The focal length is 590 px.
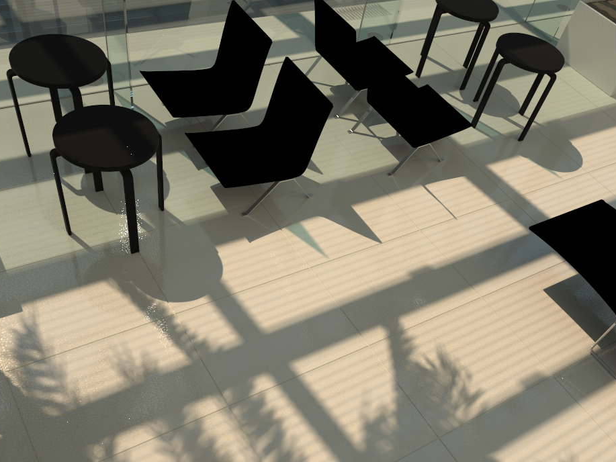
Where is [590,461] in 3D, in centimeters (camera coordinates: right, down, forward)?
(191, 154, 376)

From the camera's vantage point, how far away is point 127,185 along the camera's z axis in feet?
13.1

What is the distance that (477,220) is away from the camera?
17.7ft

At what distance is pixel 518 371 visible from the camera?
4.22 m

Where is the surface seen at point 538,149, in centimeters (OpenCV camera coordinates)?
(240, -83, 640)

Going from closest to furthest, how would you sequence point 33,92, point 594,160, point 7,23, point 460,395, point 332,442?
point 332,442 → point 460,395 → point 7,23 → point 33,92 → point 594,160

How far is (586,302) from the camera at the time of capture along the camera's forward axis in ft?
16.0

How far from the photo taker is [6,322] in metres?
3.79

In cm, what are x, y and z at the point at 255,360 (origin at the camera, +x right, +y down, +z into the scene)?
(-36, 87, 390)

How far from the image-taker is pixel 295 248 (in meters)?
4.74

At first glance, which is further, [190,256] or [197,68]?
[197,68]

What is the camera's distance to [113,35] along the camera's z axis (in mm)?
5286

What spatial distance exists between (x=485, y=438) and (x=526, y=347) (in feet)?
3.09

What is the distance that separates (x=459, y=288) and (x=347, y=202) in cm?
124

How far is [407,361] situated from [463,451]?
2.44 ft

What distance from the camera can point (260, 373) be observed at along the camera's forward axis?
383 cm

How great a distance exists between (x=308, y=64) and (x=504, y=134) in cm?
223

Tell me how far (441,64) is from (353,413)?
16.1ft

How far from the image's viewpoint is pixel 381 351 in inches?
163

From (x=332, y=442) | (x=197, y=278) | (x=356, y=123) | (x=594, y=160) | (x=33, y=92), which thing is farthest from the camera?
(x=594, y=160)

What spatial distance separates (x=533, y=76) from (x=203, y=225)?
190 inches

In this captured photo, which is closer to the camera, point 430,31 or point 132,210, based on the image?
point 132,210

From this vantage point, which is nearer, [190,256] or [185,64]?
[190,256]
